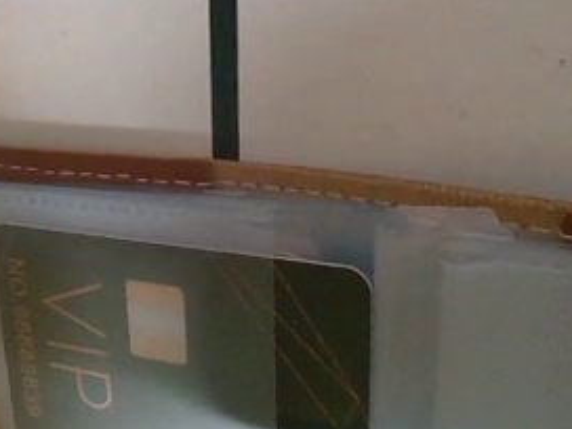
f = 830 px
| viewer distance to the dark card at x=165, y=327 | 11 cm |
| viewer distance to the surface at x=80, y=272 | 11 cm |
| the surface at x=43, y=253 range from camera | 11 cm |
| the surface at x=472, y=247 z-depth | 9 cm |
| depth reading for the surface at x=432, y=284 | 9 cm |
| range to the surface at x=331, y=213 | 10 cm |
